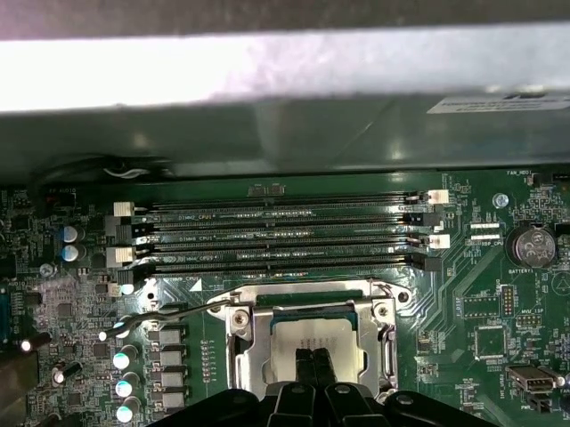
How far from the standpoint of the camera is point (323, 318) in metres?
0.17

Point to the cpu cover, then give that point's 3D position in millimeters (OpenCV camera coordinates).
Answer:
(241,342), at (-21, 61, 174)

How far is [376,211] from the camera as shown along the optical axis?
0.17 m

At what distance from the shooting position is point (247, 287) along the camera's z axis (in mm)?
173

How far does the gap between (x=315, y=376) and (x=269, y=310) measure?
47mm

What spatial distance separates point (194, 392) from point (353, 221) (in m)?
0.12

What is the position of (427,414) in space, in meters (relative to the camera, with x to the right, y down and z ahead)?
(0.038, 0.053, 0.093)

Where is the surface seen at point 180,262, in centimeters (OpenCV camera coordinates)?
(-5.1, 2.2, 17.3)

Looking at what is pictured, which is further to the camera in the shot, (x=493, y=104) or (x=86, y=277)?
(x=86, y=277)

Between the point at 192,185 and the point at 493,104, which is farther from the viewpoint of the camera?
the point at 192,185

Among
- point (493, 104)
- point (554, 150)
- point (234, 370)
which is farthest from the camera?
point (234, 370)

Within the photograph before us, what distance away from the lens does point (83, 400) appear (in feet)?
0.57

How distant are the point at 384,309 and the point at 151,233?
0.12 meters

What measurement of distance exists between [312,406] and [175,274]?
0.328 ft

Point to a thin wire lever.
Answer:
(182,312)

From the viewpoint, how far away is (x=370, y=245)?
17.4 centimetres

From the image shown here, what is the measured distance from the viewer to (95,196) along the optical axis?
173 millimetres

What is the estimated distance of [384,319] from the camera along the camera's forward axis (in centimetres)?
17.2

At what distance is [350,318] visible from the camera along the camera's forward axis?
0.562ft
